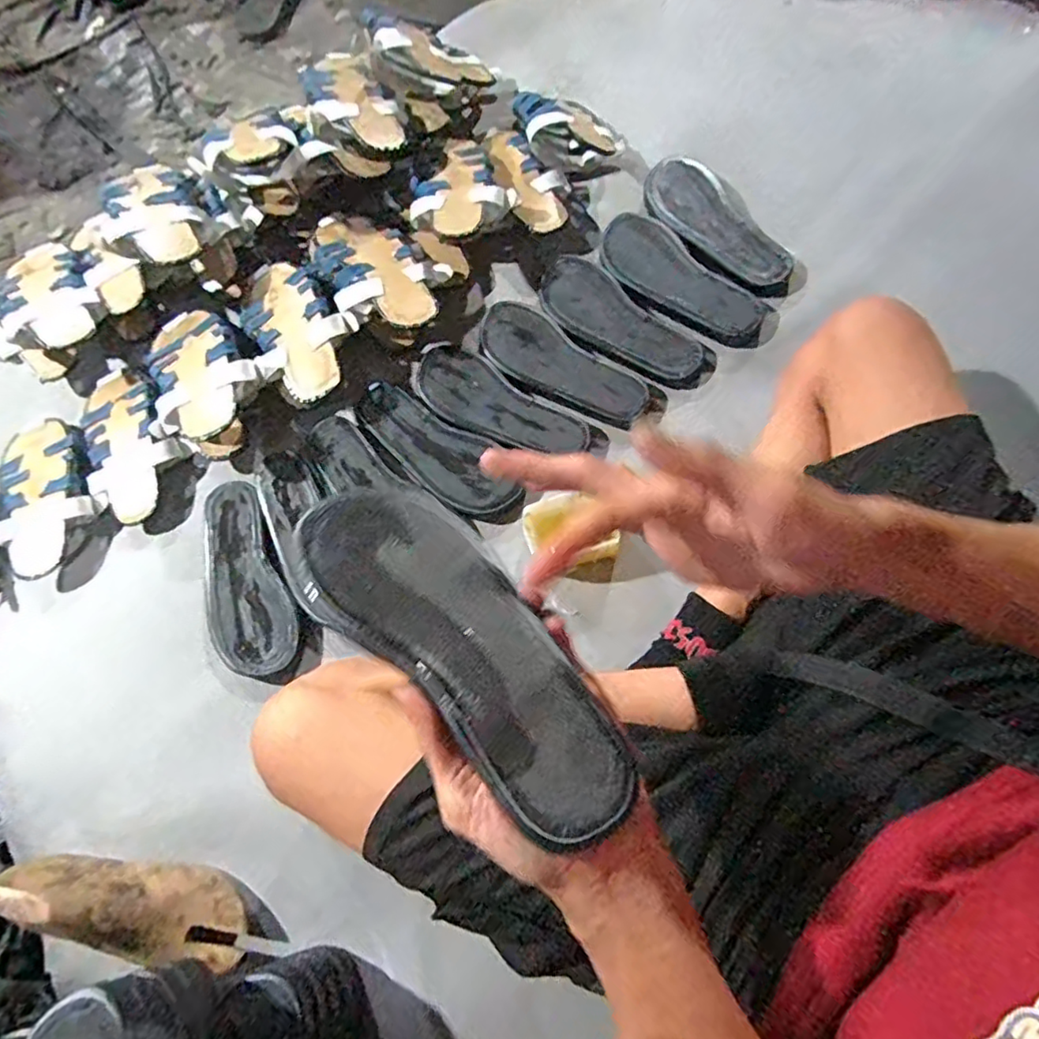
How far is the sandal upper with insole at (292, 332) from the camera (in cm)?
74.7
